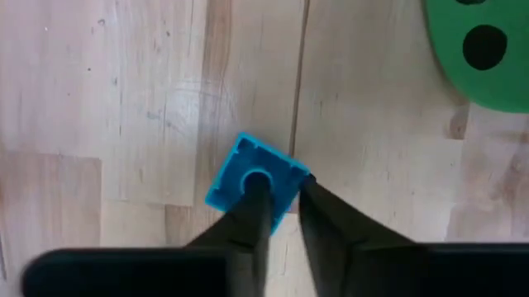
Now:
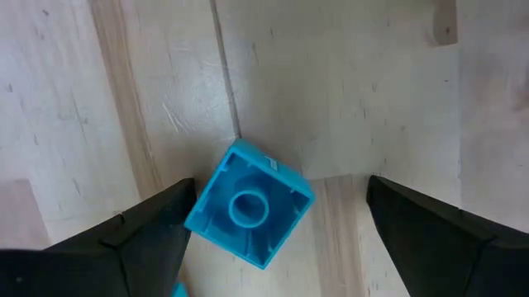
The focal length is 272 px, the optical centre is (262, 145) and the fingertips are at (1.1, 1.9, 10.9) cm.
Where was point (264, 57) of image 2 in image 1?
[327, 113]
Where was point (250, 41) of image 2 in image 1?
[319, 98]
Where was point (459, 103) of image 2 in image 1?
[457, 183]
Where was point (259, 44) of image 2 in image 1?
[325, 102]
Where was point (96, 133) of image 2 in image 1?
[174, 136]
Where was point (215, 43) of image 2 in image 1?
[293, 94]
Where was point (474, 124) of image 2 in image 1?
[463, 202]
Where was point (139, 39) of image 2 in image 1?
[235, 72]
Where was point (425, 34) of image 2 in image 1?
[443, 128]
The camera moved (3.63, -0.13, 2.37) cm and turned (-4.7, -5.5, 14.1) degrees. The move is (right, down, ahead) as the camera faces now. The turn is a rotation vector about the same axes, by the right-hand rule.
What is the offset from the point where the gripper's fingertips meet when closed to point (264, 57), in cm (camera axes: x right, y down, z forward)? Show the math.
Same point in image 1: (327, 113)
Lens distortion: small
Without the rotation = (327, 113) rotated by (4.7, 5.5, -14.1) degrees = (343, 70)
Shift in x = 343 - 264 = 79 px
Pixels from centre = 343 - 262 = 81 px
Depth = (focal length * move right - pixels from centre * move ahead) / shift = (272 * 3.63 - 81 * 2.37) / 79 = (987.36 - 191.97) / 79 = 795.39 / 79 = 10.1 cm
Right of the camera = (x - centre x) * depth / focal length = (264 - 262) * 10.1 / 272 = 0.1 cm
Down from the camera = (y - centre y) * depth / focal length = (57 - 145) * 10.1 / 272 = -3.3 cm
Offset = (right, down, depth) - fingertips = (0.1, -3.3, 10.1) - (1.1, 1.9, 10.9) = (-1.0, -5.2, -0.8) cm
If I closed now, would that point be between the fingertips? no
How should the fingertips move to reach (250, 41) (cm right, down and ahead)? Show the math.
Same point in image 1: (319, 98)
Lens distortion: small
Without the rotation = (319, 98) rotated by (4.7, 5.5, -14.1) degrees = (331, 57)
Shift in x = 331 - 250 = 81 px
Pixels from centre = 331 - 262 = 69 px
Depth = (focal length * move right - pixels from centre * move ahead) / shift = (272 * 3.63 - 69 * 2.37) / 81 = (987.36 - 163.53) / 81 = 823.83 / 81 = 10.2 cm
Right of the camera = (x - centre x) * depth / focal length = (250 - 262) * 10.2 / 272 = -0.4 cm
Down from the camera = (y - centre y) * depth / focal length = (41 - 145) * 10.2 / 272 = -3.9 cm
Offset = (right, down, depth) - fingertips = (-0.4, -3.9, 10.2) - (1.1, 1.9, 10.9) = (-1.5, -5.8, -0.7) cm
If I closed now, would that point be between the fingertips? no
